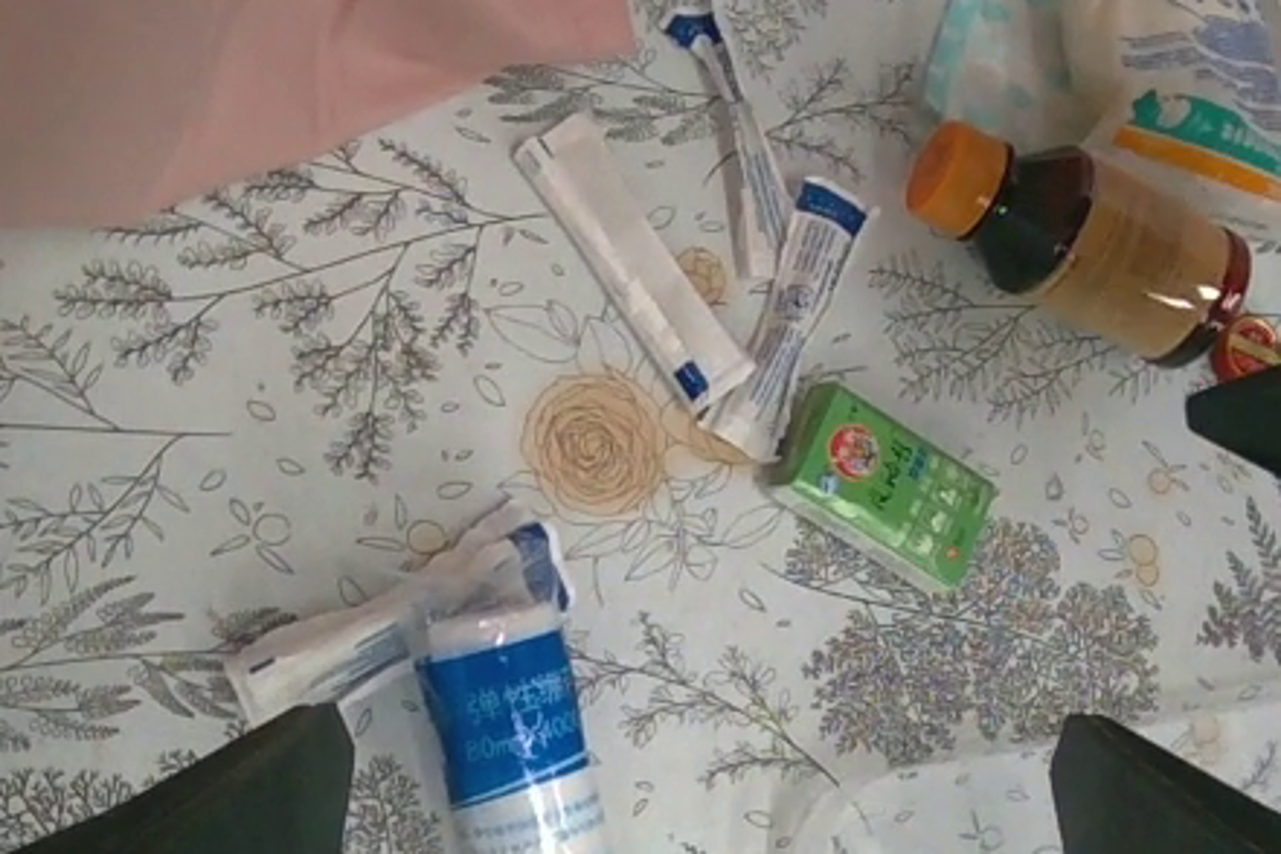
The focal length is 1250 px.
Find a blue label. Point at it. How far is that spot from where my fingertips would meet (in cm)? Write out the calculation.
Where the fingertips would meet: at (705, 735), depth: about 14.9 cm
Blue label: at (498, 692), depth: about 28.1 cm
Forward = object depth - fingertip depth = 28.1 - 14.9 = 13.2 cm
Right of the fingertips: about -4.9 cm
Down from the fingertips: about 0.7 cm
Distance = sqrt(forward^2 + right^2 + down^2) = sqrt(13.2^2 + (-4.9)^2 + 0.7^2) = 14.1 cm
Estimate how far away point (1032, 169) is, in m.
0.351
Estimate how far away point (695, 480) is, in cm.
34.2
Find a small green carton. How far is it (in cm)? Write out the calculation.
Location: (867, 477)
Opposite edges: (790, 431), (975, 546)
Size in pixels = sqrt((975 - 790)^2 + (546 - 431)^2) = 218 px
Actual size: about 6.1 cm
Depth = focal length * actual size / size in pixels = 1250 * 6.1 / 218 = 35.0 cm
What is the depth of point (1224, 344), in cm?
40.8
